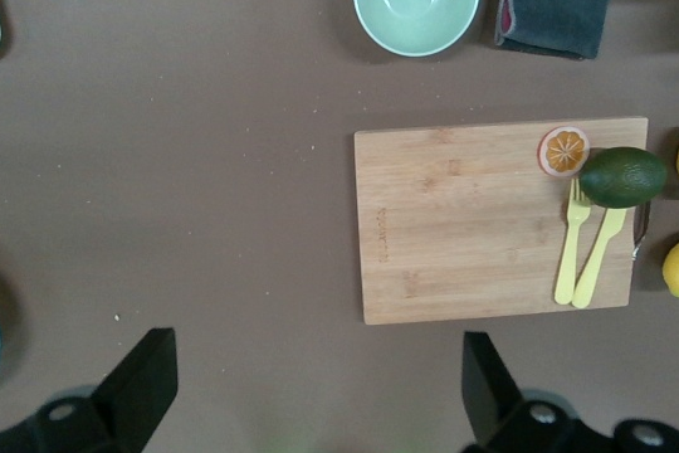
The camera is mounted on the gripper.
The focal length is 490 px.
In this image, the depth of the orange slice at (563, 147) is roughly 54.0 cm.
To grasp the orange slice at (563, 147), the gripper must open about 5.6 cm.
